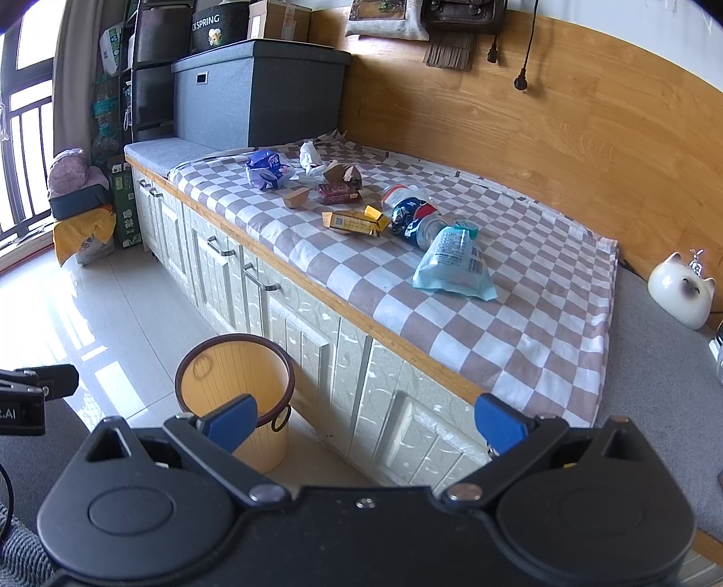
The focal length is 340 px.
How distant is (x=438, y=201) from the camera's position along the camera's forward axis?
27.80 inches

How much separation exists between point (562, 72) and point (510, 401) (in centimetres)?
77.4

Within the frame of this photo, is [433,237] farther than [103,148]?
No

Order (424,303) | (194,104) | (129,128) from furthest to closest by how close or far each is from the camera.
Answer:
(129,128)
(194,104)
(424,303)

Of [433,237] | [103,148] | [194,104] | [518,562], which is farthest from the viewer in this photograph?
[103,148]

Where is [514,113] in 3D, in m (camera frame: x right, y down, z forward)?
(0.366, -0.506, 0.682)

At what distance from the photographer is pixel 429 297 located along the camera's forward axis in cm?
40.3

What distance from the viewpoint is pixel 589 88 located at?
0.53 metres

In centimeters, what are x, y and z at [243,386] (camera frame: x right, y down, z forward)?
(-31.4, 18.2, 78.5)

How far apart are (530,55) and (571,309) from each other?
25.56 inches

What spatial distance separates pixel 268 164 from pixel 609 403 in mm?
727

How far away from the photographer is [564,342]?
0.38 m

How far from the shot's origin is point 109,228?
120.5 centimetres

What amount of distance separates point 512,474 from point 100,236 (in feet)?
5.74

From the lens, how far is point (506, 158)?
0.76 m

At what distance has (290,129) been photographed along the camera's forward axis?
35.27 inches

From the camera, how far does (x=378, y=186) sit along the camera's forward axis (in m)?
0.73

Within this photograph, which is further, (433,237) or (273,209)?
(273,209)

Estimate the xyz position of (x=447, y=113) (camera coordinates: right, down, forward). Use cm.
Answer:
(21.7, -55.7, 79.8)

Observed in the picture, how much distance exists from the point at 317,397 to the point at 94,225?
1.37 meters

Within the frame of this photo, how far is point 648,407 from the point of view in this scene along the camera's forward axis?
11.98 inches

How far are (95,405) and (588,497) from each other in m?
1.12

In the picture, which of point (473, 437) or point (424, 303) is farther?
point (473, 437)
